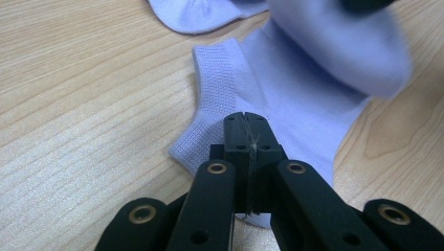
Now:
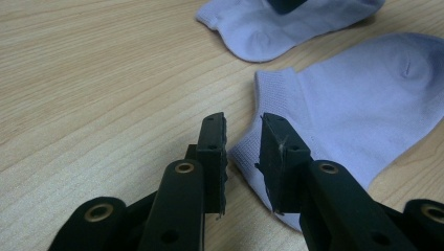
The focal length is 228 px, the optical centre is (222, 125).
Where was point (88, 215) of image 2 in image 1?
on the gripper
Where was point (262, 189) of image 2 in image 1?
hidden
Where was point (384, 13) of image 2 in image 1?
out of view
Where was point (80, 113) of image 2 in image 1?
out of view
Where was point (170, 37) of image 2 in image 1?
[108, 13]
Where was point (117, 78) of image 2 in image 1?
[36, 64]
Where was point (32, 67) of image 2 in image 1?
out of view
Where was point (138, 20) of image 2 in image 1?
out of view
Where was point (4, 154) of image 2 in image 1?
out of view
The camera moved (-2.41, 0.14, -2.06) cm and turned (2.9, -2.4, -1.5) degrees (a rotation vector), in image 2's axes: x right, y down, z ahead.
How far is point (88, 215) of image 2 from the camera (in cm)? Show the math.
In image 1: it moves with the camera, so can't triangulate
Depth ≈ 5.7 cm
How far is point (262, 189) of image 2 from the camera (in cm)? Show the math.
In image 1: hidden, so can't triangulate
Depth ≈ 11.5 cm
